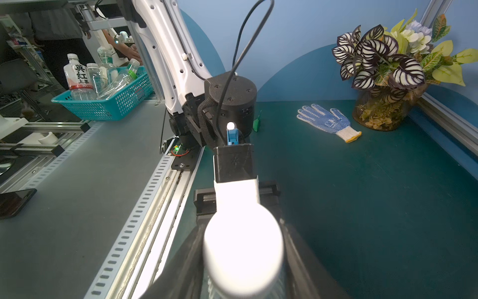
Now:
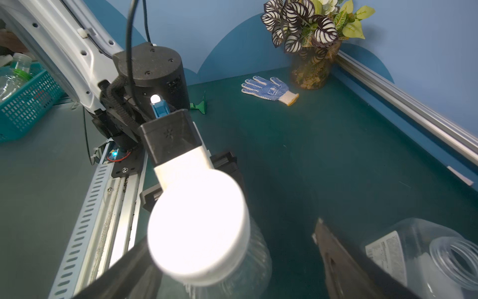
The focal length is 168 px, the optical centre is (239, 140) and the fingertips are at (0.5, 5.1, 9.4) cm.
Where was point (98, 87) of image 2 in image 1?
[185, 97]
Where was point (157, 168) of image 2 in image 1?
[217, 185]
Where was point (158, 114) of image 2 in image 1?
[229, 139]
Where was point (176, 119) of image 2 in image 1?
[243, 150]
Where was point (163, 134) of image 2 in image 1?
[230, 159]
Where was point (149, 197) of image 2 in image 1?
[200, 196]
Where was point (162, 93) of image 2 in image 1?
[235, 116]
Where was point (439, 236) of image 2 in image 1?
out of view
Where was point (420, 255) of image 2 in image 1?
out of view
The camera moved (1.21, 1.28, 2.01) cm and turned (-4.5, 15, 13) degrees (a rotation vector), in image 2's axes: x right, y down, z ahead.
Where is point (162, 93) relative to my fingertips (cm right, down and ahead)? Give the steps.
Same point in image 1: (235, 116)
Lens distortion: small
Without the rotation = (235, 116) rotated by (4.5, -15, -13) degrees = (182, 108)
Disparity in x = 182 - 162 = 20 px
Pixels from centre = 182 - 239 = -57 px
Depth = (focal length * move right - pixels from centre * move ahead) / disparity = (168 * 1.21 - (-57) * 2.01) / 20 = (203.28 - (-114.57)) / 20 = 317.85 / 20 = 15.9 cm
Right of the camera: about -7.3 cm
Down from the camera: about -4.1 cm
Offset = (right, down, depth) - fingertips = (-7.3, -4.1, 15.9) - (0.5, 5.1, 9.4) = (-7.8, -9.2, 6.5) cm
Would the fingertips close on that exact spot? no
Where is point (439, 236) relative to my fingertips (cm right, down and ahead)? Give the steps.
Same point in image 1: out of view, so can't triangulate
Estimated depth: about 18.1 cm
Right of the camera: about 21.6 cm
Down from the camera: about 9.8 cm
Offset = (right, down, depth) - fingertips = (21.6, 9.8, 18.1) - (0.5, 5.1, 9.4) = (21.1, 4.7, 8.7) cm
Would the fingertips close on that exact spot? no
